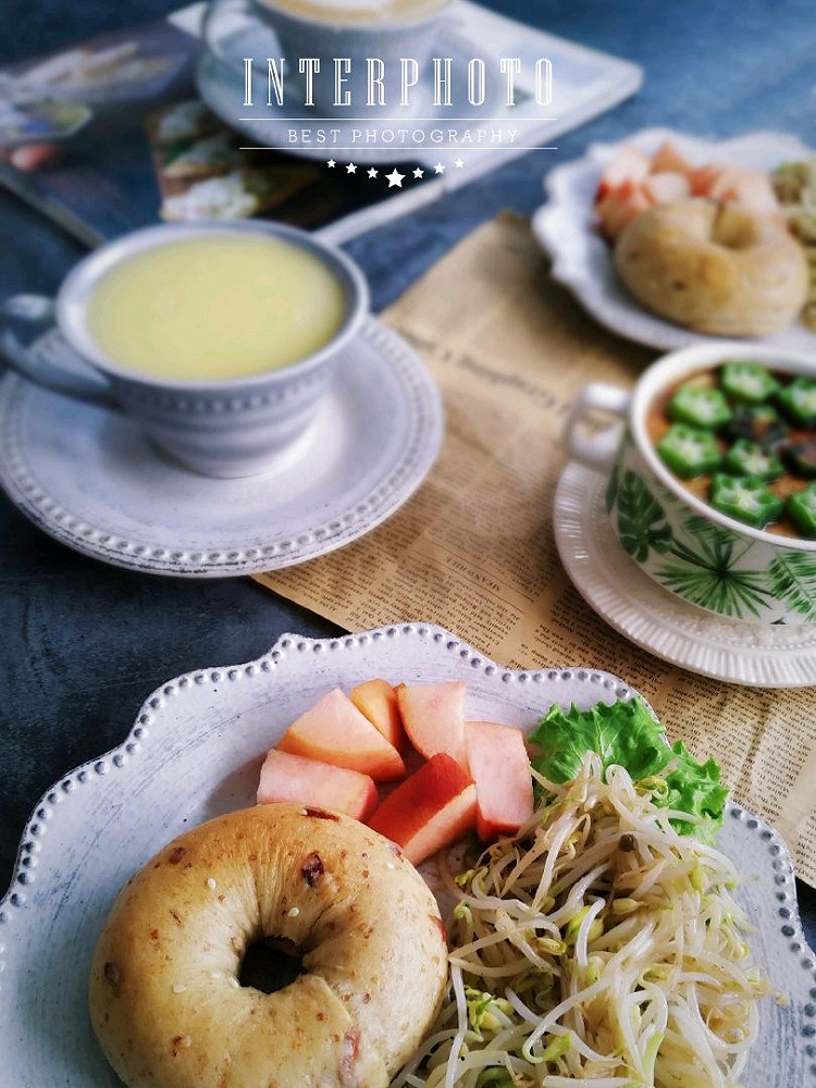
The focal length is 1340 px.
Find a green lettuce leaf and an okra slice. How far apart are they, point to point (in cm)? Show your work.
Green lettuce leaf: at (632, 754), depth ≈ 40.0 cm
Okra slice: at (745, 499), depth ≈ 44.0 cm
Gap in the image plane ≈ 8.9 cm
Depth gap = 44.0 − 40.0 = 4.0 cm
Total distance = √(gap in the image plane² + depth gap²) = √(8.9² + 4.0²) = 9.8 cm
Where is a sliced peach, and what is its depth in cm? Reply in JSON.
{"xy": [343, 739], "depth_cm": 39.6}
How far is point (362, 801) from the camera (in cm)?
39.2
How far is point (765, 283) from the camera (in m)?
0.527
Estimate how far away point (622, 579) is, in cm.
45.7
